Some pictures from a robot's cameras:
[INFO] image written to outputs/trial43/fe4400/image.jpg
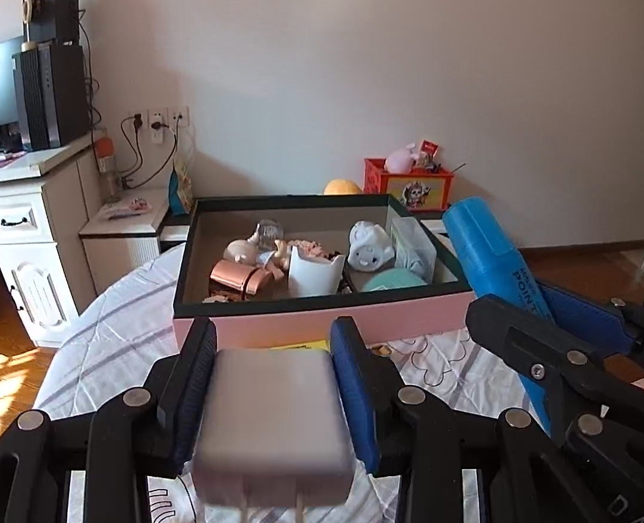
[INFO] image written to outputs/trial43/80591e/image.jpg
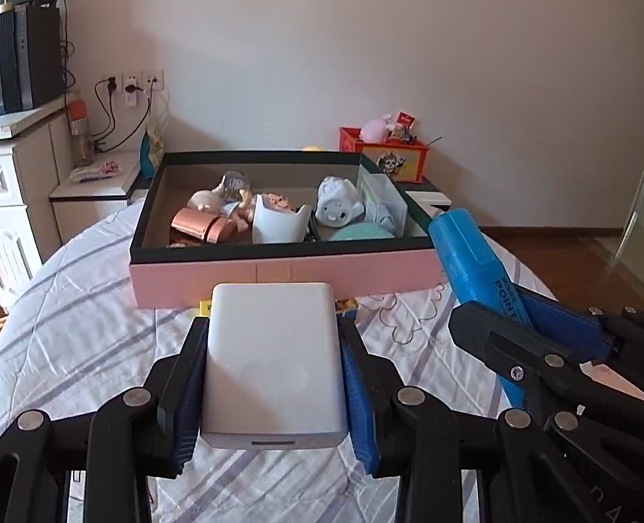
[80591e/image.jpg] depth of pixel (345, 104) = 1.440 m
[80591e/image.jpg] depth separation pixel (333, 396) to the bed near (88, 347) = 0.136 m
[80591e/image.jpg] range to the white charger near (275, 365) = 0.099 m
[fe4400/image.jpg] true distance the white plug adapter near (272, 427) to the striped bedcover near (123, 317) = 0.312 m
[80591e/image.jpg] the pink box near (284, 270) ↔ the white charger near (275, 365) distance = 0.200 m
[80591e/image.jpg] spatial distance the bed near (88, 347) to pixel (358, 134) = 1.433 m
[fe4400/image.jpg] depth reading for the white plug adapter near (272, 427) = 0.084 m
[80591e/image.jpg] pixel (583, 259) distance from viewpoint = 2.037 m
